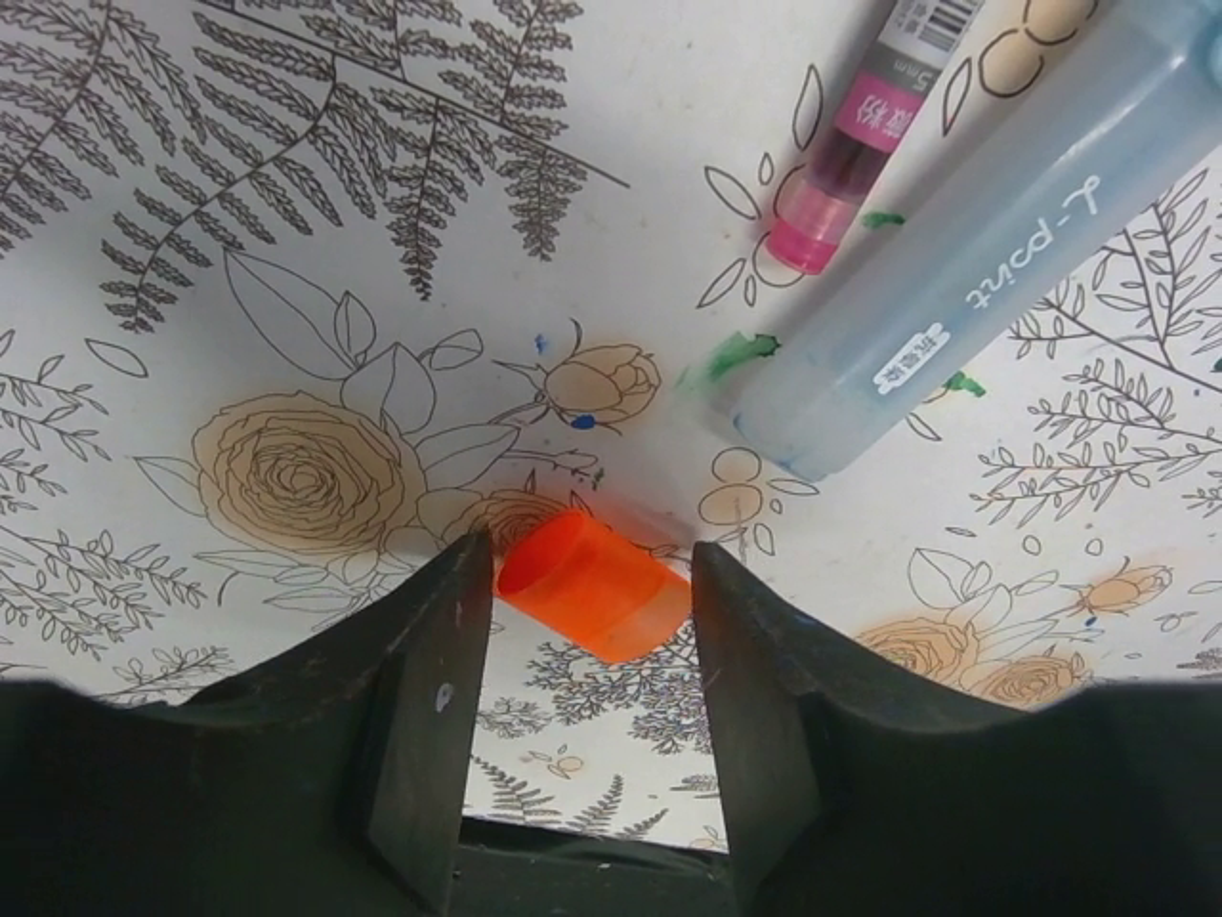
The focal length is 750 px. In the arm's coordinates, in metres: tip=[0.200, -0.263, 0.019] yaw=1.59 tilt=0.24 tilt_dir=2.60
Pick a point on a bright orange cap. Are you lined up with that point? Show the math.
Bright orange cap: at (579, 577)
Where the gripper would land: (589, 555)
Offset right in the picture ≈ -0.003 m
Offset up in the picture ≈ 0.003 m
Picture right, in the arm's axes = (cos(yaw), sin(yaw)) = (cos(1.59), sin(1.59)) = (-0.019, 1.000)
Picture up, in the arm's axes = (-sin(yaw), cos(yaw)) = (-1.000, -0.019)
Move = offset right · picture right + offset up · picture up = -0.003 · (-0.019, 1.000) + 0.003 · (-1.000, -0.019) = (-0.003, -0.003) m
Target = tip + move = (0.200, -0.263) + (-0.003, -0.003) = (0.197, -0.266) m
Length of the move = √((-0.003)² + (-0.003)²) = 0.004 m
Lined up (within 0.02 m)? 0.004 < 0.02, so yes
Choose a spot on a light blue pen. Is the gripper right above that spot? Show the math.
Light blue pen: at (1121, 119)
Where the gripper would land: (589, 555)
Offset right in the picture ≈ 0.064 m
Offset up in the picture ≈ 0.084 m
Picture right, in the arm's axes = (cos(yaw), sin(yaw)) = (cos(1.59), sin(1.59)) = (-0.019, 1.000)
Picture up, in the arm's axes = (-sin(yaw), cos(yaw)) = (-1.000, -0.019)
Move = offset right · picture right + offset up · picture up = 0.064 · (-0.019, 1.000) + 0.084 · (-1.000, -0.019) = (-0.085, 0.062) m
Target = tip + move = (0.200, -0.263) + (-0.085, 0.062) = (0.115, -0.201) m
Length of the move = √((-0.085)² + 0.062²) = 0.105 m
Lined up (within 0.02 m)? 0.105 ≥ 0.02, so no
